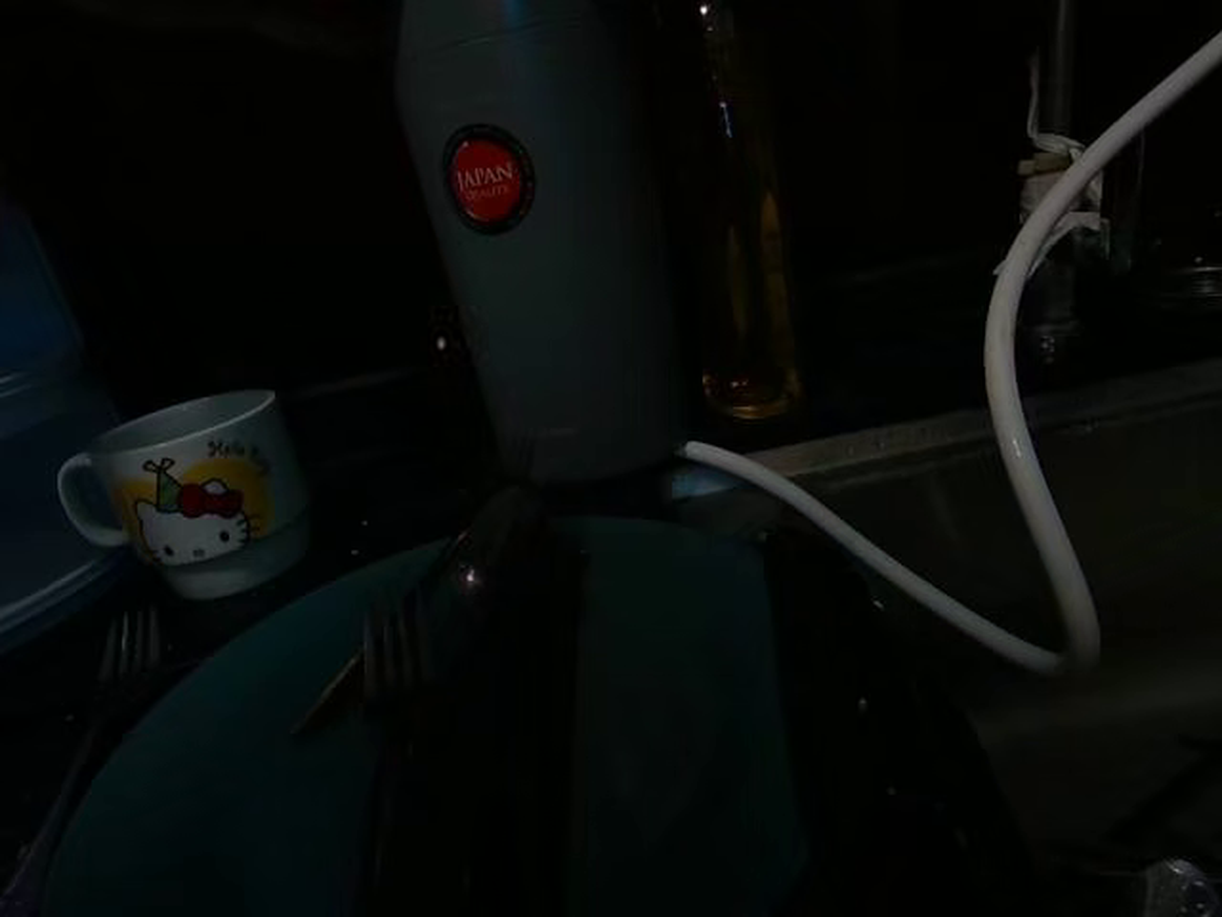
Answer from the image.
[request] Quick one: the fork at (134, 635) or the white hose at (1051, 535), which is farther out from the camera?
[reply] fork
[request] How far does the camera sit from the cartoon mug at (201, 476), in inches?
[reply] 13.4
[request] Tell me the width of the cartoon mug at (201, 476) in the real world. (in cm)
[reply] 10.8
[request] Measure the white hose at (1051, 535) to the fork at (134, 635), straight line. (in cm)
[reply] 36.6
